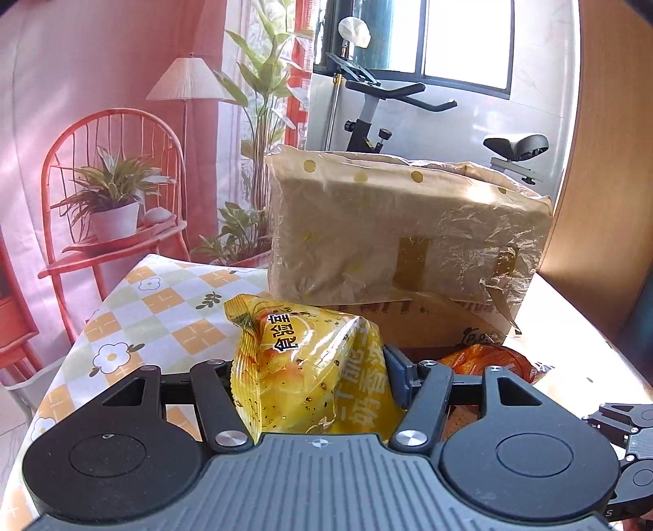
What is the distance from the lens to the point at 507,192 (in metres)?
0.242

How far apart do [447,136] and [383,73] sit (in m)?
0.552

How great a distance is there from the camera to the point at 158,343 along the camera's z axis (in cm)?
34.9

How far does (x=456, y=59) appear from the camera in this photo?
3.726ft

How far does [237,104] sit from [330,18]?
119.1cm

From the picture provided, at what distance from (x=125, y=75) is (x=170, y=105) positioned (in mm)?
159

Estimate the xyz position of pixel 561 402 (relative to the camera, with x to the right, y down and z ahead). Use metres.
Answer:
(0.317, 0.166, 0.285)

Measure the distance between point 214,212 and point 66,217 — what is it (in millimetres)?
464

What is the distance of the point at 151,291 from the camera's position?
1.462ft

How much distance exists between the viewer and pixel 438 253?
268 millimetres

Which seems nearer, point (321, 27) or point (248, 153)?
point (248, 153)

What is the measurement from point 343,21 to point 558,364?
5.940ft

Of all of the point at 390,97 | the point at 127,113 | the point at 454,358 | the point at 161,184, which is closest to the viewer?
the point at 454,358

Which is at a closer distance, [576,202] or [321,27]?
[576,202]

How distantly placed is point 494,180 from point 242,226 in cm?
82.4

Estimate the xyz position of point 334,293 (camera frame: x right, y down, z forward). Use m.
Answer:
(0.012, 0.016, 0.285)

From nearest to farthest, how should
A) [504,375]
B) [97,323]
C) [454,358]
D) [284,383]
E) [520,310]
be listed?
[504,375] < [284,383] < [454,358] < [97,323] < [520,310]

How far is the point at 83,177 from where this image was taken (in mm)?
533

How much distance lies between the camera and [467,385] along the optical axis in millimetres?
90

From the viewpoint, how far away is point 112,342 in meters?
0.334

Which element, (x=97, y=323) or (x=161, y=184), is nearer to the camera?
(x=97, y=323)

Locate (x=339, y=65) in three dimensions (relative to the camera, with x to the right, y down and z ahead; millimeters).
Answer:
(72, -849, 1020)

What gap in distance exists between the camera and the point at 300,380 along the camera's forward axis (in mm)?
116
